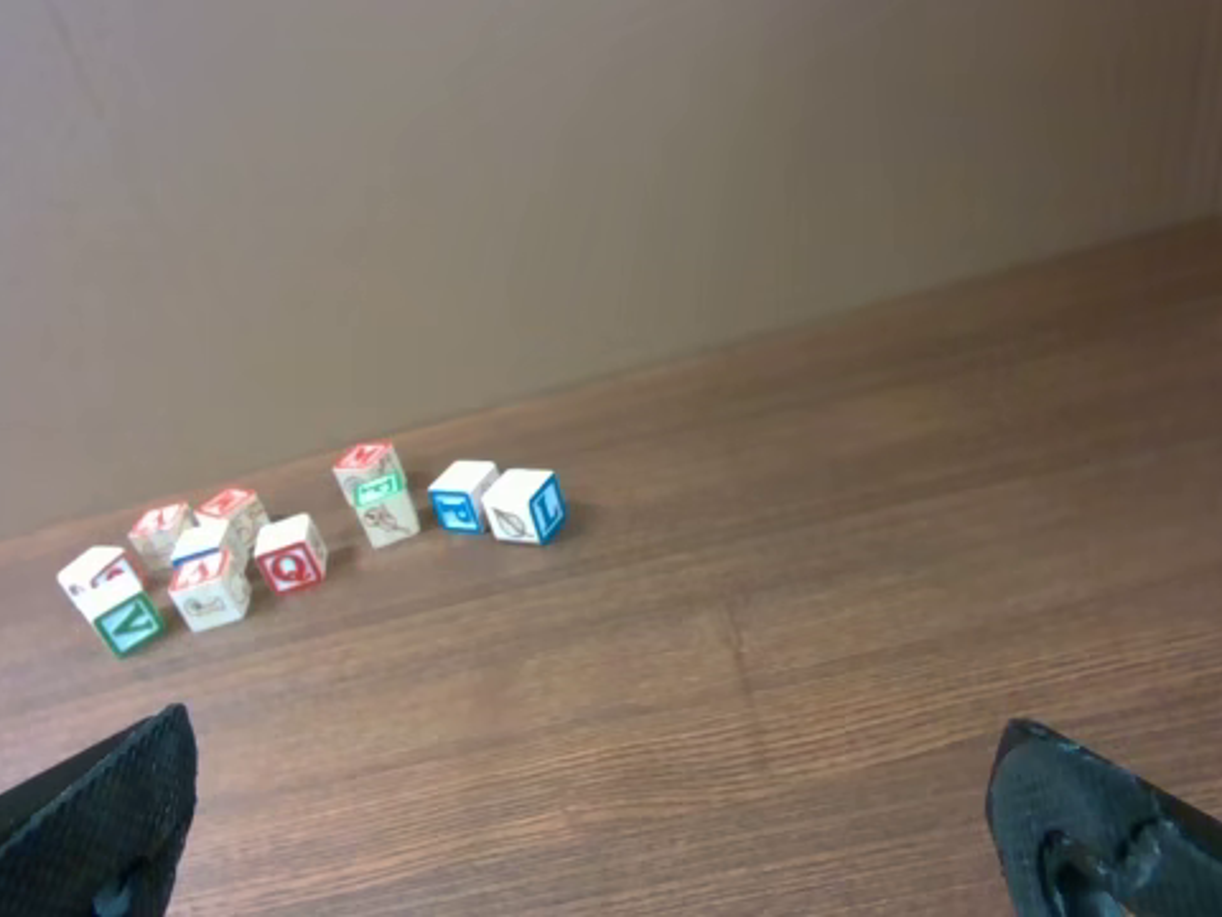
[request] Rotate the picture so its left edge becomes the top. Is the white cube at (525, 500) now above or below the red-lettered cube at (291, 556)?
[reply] below
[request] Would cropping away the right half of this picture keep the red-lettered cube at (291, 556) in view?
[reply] yes
